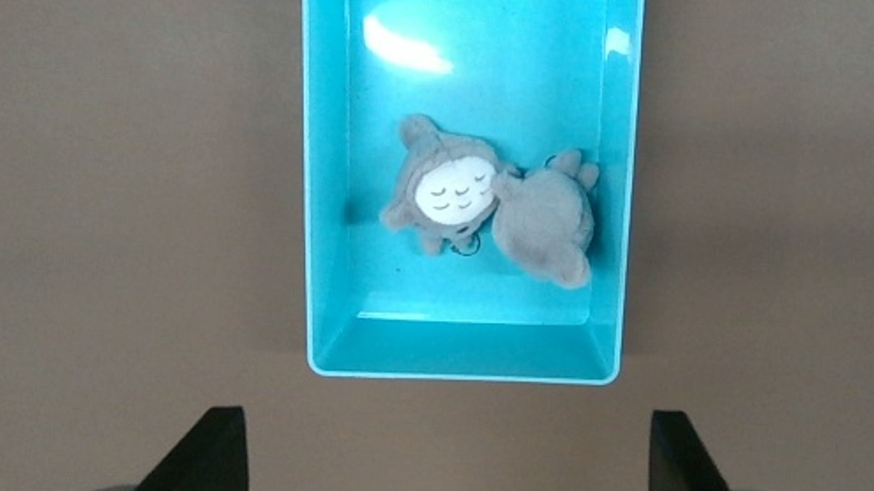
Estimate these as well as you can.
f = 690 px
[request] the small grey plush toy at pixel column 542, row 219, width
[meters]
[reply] Somewhere near 0.079 m.
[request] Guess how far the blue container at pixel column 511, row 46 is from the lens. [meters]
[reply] It's roughly 0.586 m from the lens.
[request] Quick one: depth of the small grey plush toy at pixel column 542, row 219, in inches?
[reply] That's 21.2 in.
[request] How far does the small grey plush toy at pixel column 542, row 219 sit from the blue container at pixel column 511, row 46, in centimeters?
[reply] 15.5 cm
